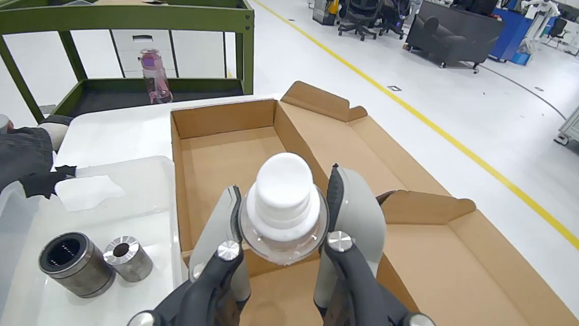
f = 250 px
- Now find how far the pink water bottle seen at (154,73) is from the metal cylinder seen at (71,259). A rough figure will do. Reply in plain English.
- Straight line: 73 cm.
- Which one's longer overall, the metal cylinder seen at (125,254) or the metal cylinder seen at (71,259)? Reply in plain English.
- That would be the metal cylinder seen at (71,259).
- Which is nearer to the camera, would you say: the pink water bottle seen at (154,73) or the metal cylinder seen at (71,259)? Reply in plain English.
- The closer one is the metal cylinder.
